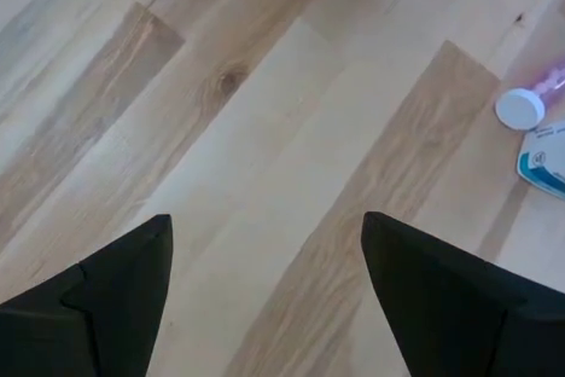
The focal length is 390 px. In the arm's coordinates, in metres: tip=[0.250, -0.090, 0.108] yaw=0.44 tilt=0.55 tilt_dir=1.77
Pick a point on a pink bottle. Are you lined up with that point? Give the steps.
Pink bottle: pixel (524, 104)
Going straight down, the gripper lands at: (220, 233)
Gap right in the picture ≈ 0.189 m
Gap up in the picture ≈ 0.079 m
Picture right, in the arm's axes = (cos(yaw), sin(yaw)) = (cos(0.44), sin(0.44)) = (0.905, 0.426)
Picture up, in the arm's axes = (-sin(yaw), cos(yaw)) = (-0.426, 0.905)
Move = gap right × picture right + gap up × picture up = 0.189 × (0.905, 0.426) + 0.079 × (-0.426, 0.905) = (0.137, 0.152) m
Goal = tip + move = (0.250, -0.090) + (0.137, 0.152) = (0.387, 0.062) m
Length of the move = √(0.137² + 0.152²) = 0.205 m
Lined up (within 0.02 m)? 0.205 ≥ 0.02, so no
